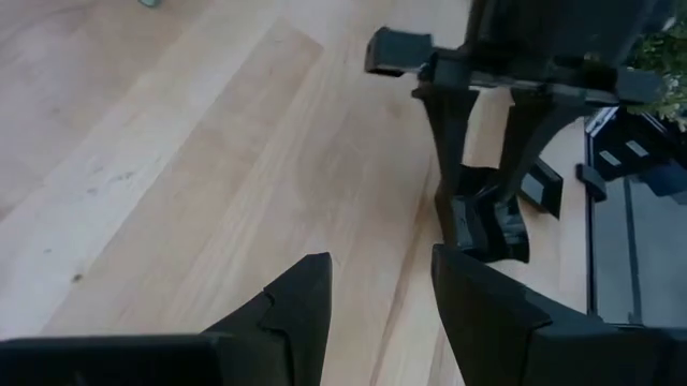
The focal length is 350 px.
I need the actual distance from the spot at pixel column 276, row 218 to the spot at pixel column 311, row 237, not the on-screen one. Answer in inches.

~1.1in

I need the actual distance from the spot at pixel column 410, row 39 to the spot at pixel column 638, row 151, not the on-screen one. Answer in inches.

~24.9in

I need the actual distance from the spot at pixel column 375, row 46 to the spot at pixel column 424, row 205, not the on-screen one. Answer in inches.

~6.3in

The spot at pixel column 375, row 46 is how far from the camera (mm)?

Depth: 194mm.

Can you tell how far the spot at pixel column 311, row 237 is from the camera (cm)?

Estimated at 25.3cm.

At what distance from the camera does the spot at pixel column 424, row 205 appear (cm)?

It's about 31.2cm away.

